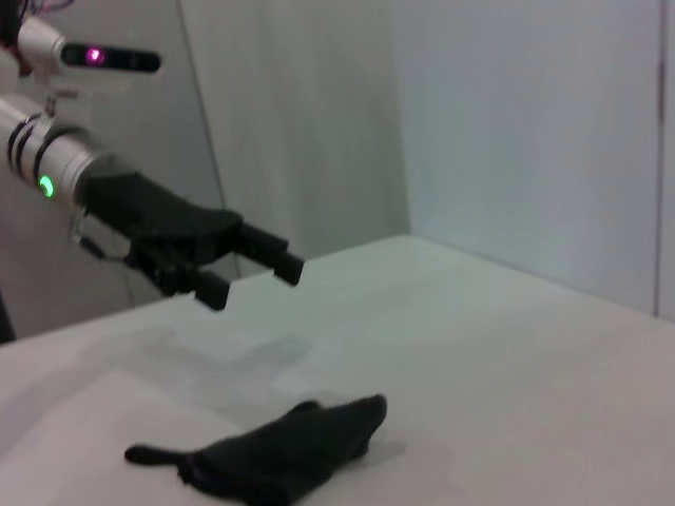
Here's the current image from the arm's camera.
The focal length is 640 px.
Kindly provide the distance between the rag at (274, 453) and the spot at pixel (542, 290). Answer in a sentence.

Measured in 3D, the distance from the rag at (274, 453) to the spot at pixel (542, 290) is 36.1 cm.

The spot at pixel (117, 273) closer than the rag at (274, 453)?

No

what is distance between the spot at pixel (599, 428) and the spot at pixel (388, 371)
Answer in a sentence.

The segment joining the spot at pixel (599, 428) and the spot at pixel (388, 371) has a length of 16.7 cm.

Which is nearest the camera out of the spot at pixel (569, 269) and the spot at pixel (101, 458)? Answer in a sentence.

Looking at the spot at pixel (569, 269) and the spot at pixel (101, 458), what sits nearer the lens is the spot at pixel (101, 458).

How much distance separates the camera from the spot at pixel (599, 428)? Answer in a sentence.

The z-distance from the camera to the spot at pixel (599, 428) is 43.1 cm.

